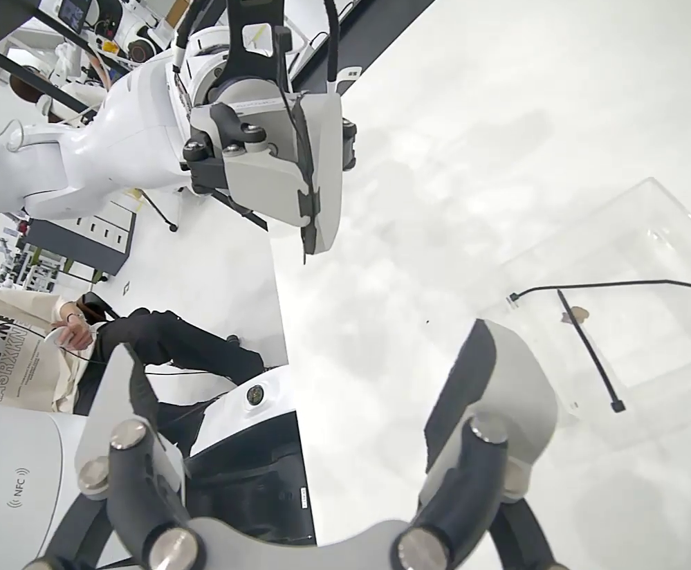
The depth of pixel (626, 146) is 0.231 metres.
The depth of pixel (519, 384) is 0.080 metres.
The depth of pixel (272, 398) is 0.618 metres.
The depth of the tray at pixel (676, 209) is 0.200 metres.
The depth of pixel (603, 467) is 0.174 metres.
The depth of pixel (529, 26) is 0.319 metres.
